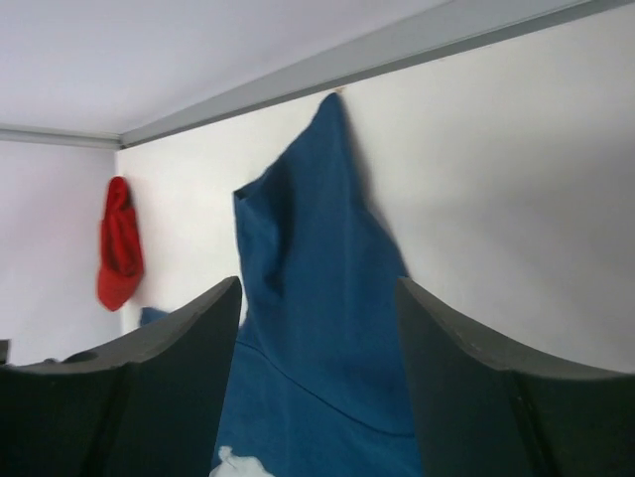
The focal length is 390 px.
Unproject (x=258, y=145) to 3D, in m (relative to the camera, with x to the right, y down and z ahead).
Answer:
(-0.051, -0.083, 0.326)

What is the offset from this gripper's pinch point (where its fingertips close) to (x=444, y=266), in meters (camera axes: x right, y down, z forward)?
(0.063, -0.006, 0.039)

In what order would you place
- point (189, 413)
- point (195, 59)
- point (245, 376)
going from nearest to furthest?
point (189, 413)
point (195, 59)
point (245, 376)

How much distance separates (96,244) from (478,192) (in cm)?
85.6

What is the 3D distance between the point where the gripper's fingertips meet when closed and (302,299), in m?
0.128

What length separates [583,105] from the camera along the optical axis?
138 millimetres

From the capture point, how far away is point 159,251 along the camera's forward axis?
1.946ft

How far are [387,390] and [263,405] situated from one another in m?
0.161

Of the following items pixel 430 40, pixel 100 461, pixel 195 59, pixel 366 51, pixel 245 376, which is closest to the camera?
pixel 100 461

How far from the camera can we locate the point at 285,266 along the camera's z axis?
0.951 ft

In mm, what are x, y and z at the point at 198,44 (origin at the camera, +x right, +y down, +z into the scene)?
(-82, -136, 263)

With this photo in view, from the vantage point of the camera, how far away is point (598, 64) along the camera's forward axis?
134mm

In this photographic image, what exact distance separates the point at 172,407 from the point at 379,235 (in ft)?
0.500

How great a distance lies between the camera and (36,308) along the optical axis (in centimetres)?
77.7

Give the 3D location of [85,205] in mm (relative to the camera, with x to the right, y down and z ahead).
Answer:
(-489, -81, 806)

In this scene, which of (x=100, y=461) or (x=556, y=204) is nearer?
(x=100, y=461)

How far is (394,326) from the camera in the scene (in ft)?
0.676

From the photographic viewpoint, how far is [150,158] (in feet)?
1.995

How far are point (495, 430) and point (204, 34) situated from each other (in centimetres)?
26.5

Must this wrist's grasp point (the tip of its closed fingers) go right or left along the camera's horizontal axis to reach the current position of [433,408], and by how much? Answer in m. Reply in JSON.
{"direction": "right", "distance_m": 0.031}

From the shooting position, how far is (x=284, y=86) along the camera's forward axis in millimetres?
294

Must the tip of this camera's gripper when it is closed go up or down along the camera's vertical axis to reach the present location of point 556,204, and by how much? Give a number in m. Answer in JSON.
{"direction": "up", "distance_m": 0.033}

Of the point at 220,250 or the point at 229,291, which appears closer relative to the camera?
the point at 229,291

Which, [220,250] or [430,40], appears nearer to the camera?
[430,40]

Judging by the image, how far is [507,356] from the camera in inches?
2.99

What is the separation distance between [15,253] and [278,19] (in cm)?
78.7

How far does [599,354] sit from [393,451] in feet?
0.387
